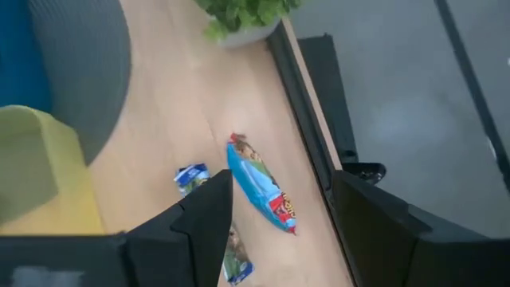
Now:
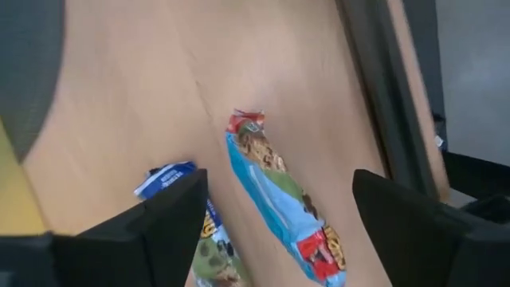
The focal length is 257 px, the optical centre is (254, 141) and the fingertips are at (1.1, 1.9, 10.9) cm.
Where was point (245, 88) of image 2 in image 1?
[235, 121]
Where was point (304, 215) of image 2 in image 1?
[272, 186]
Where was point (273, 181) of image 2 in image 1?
[256, 168]
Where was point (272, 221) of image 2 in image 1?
[255, 193]
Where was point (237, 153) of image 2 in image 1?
[234, 155]
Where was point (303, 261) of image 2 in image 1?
[272, 213]
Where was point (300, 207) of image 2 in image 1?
[270, 182]
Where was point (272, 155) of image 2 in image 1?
[254, 154]
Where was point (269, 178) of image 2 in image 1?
[254, 167]
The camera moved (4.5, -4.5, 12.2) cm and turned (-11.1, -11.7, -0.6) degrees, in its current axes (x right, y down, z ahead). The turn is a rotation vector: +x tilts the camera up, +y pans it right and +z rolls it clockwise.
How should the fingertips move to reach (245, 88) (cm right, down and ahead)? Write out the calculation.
In image 1: (235, 121)
Lens distortion: small
Without the rotation = (235, 121) rotated by (11.1, 11.7, 0.6) degrees = (289, 69)
Shift in x = 289 − 245 = 44 px
Pixels from centre = 289 − 254 = 35 px
Depth = (focal length × move right − pixels from centre × move ahead) / shift = (257 × 4.5 − 35 × 12.2) / 44 = (1156.5 − 427) / 44 = 729.5 / 44 = 16.6 cm
Right of the camera = (x − centre x) × depth / focal length = (245 − 254) × 16.6 / 257 = -0.6 cm
Down from the camera = (y − centre y) × depth / focal length = (88 − 141) × 16.6 / 257 = -3.4 cm
From the fingertips = (right, down, depth) − fingertips = (-0.6, -3.4, 16.6) − (1.1, 1.9, 10.9) = (-1.7, -5.3, 5.7) cm
Would closing now pinch that exact spot? no
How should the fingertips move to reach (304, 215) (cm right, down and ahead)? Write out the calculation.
In image 1: (272, 186)
Lens distortion: small
Without the rotation = (272, 186) rotated by (11.1, 11.7, 0.6) degrees = (326, 137)
Shift in y = 137 − 215 = -78 px
Pixels from centre = 137 − 141 = -4 px
Depth = (focal length × move down − pixels from centre × move ahead) / shift = (257 × (-4.5) − (-4) × 12.2) / (-78) = (-1156.5 − (-48.8)) / (-78) = -1107.7 / (-78) = 14.2 cm
Right of the camera = (x − centre x) × depth / focal length = (304 − 254) × 14.2 / 257 = 2.8 cm
Down from the camera = (y − centre y) × depth / focal length = (215 − 141) × 14.2 / 257 = 4.1 cm
From the fingertips = (right, down, depth) − fingertips = (2.8, 4.1, 14.2) − (1.1, 1.9, 10.9) = (1.7, 2.2, 3.3) cm
Would closing now pinch that exact spot? no
